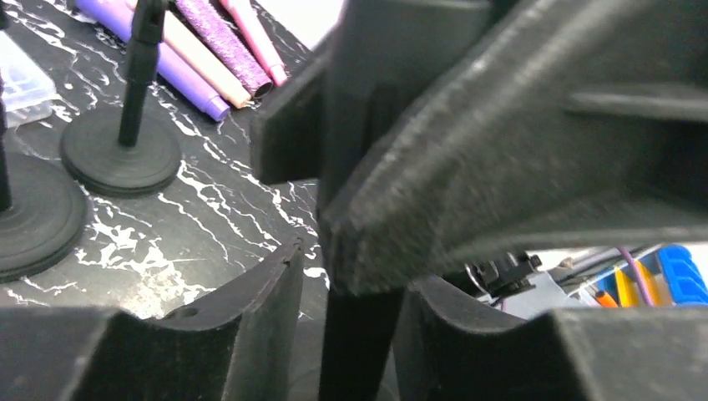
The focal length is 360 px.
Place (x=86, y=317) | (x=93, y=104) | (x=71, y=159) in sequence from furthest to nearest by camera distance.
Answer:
(x=93, y=104)
(x=71, y=159)
(x=86, y=317)

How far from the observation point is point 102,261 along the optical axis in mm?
318

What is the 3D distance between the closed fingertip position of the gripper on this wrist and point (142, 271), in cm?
26.6

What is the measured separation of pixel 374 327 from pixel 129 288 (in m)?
0.318

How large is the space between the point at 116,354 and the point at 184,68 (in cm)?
49.1

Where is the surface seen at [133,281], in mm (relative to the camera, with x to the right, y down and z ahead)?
(-194, 70, 324)

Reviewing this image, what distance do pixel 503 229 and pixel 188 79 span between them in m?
0.479

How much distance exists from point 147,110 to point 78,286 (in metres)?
0.219

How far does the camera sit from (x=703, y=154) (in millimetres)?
69

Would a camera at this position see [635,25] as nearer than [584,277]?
Yes

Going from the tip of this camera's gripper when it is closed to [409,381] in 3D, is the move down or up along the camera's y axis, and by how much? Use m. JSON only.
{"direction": "down", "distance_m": 0.022}

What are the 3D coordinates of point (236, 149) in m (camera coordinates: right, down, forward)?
(-0.144, -0.071, 0.468)

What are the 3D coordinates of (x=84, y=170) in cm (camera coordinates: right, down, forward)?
(-24.7, -3.1, 33.5)

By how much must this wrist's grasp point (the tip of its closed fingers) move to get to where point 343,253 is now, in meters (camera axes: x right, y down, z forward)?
(0.002, -0.012, -0.106)

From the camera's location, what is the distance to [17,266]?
0.894ft

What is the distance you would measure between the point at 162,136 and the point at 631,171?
42.5cm

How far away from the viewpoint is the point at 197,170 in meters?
0.419

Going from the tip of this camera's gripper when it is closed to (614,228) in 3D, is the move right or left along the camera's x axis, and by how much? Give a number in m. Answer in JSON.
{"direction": "right", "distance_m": 0.049}

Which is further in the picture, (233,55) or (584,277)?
(584,277)

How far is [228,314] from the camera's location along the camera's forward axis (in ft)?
0.238

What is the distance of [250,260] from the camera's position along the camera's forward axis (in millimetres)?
397

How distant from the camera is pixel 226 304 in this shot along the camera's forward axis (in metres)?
0.080

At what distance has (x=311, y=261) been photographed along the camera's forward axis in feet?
1.445

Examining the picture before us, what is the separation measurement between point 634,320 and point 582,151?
0.031 metres

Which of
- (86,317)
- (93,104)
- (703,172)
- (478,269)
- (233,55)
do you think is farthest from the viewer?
(233,55)

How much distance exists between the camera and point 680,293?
2260 millimetres

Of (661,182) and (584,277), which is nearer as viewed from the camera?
(661,182)
